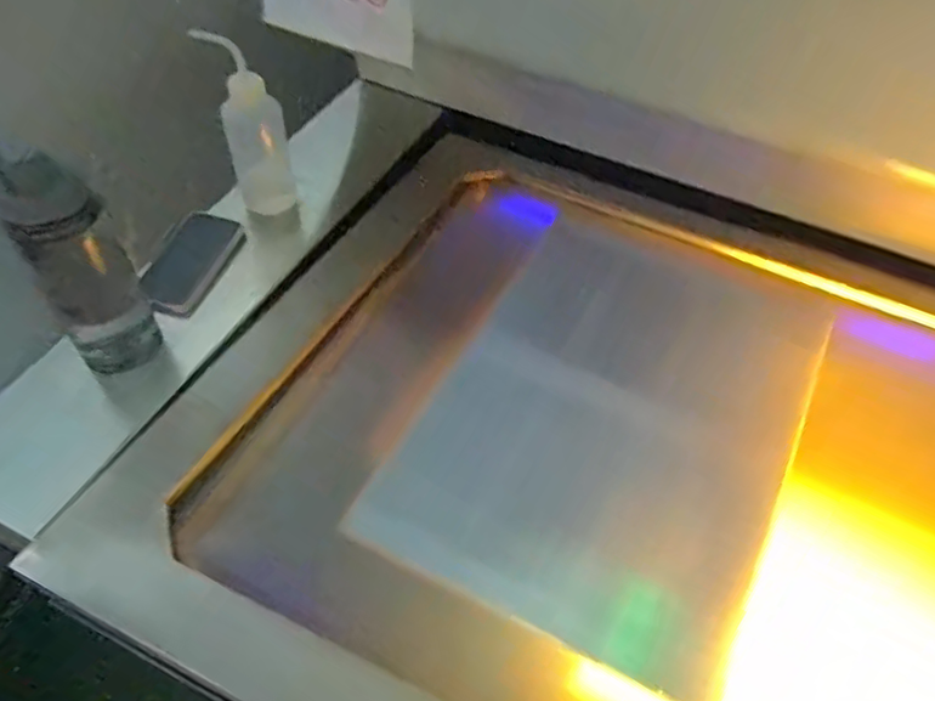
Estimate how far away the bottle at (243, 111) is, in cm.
85.6
